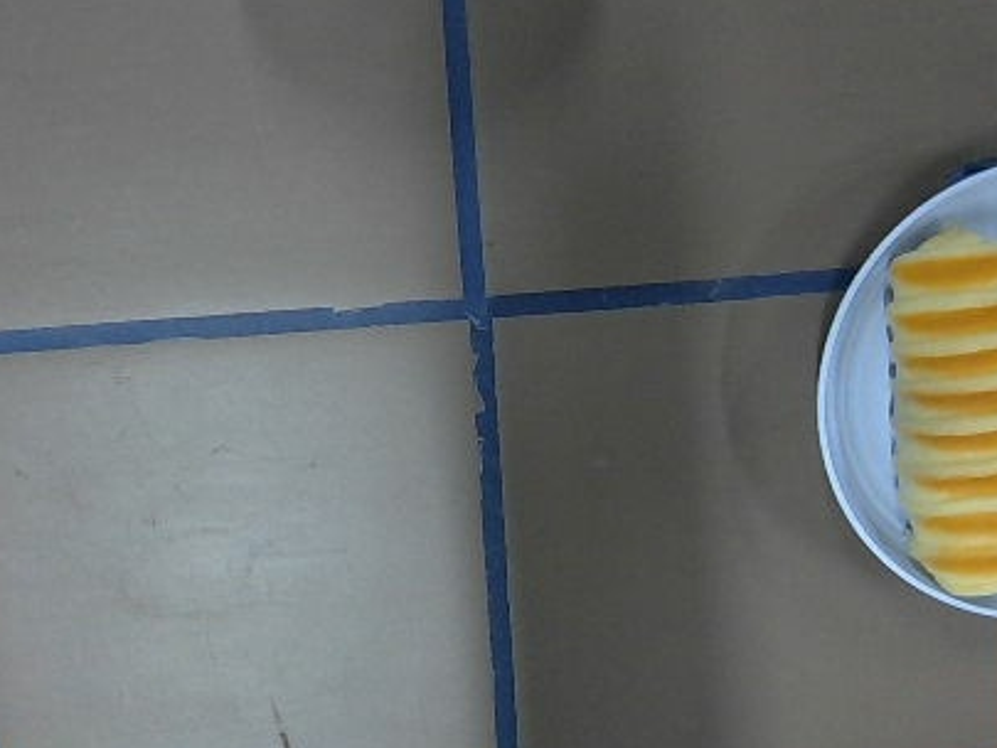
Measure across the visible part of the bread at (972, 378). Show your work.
Real size ≈ 15.4 cm
Opposite edges: (959, 229), (993, 594)
Apparent size = √((993 − 959)² + (594 − 229)²) = 367 px
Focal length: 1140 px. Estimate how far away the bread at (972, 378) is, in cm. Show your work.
Depth = focal length × real size / apparent size = 1140 × 15.4 / 367 = 47.8 cm
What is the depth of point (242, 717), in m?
0.524
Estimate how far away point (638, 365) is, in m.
0.503
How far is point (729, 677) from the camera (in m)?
0.526
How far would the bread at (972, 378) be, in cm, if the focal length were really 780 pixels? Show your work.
Depth = focal length × real size / apparent size = 780 × 15.4 / 367 = 32.7 cm
